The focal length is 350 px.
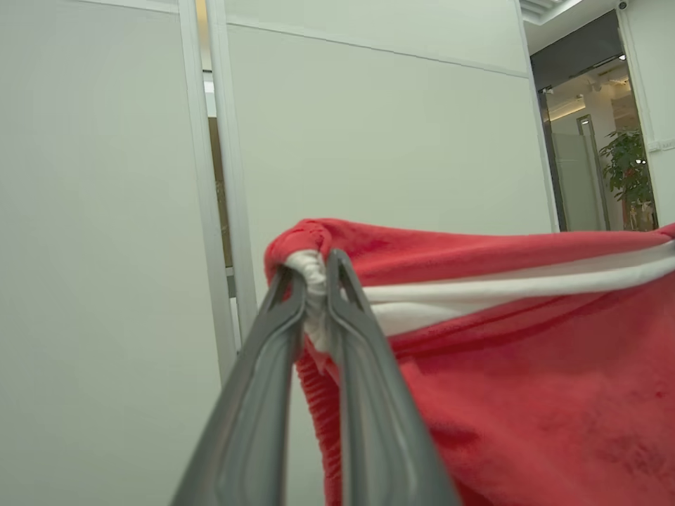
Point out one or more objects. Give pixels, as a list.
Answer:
- potted plant (626, 168)

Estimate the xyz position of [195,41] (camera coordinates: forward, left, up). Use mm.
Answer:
(625, 275, 414)

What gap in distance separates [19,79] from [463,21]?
1.166 m

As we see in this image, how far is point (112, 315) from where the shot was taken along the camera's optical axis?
0.516 metres

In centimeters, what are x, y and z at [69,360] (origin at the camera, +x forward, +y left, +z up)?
(48.2, 40.6, -16.5)

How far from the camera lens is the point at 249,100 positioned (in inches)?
27.32

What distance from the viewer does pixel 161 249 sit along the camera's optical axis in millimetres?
563

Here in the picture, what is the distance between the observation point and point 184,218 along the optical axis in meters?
0.587

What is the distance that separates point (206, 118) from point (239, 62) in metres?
0.160

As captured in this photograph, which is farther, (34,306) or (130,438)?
(130,438)

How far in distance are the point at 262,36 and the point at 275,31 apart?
0.038 m

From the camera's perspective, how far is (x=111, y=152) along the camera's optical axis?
53.5 centimetres

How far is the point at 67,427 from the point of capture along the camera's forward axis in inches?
18.66

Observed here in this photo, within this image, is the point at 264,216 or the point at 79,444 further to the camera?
the point at 264,216

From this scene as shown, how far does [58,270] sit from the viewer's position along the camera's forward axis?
0.484 meters

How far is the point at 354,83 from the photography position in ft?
2.748

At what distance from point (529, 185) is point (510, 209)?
0.455ft
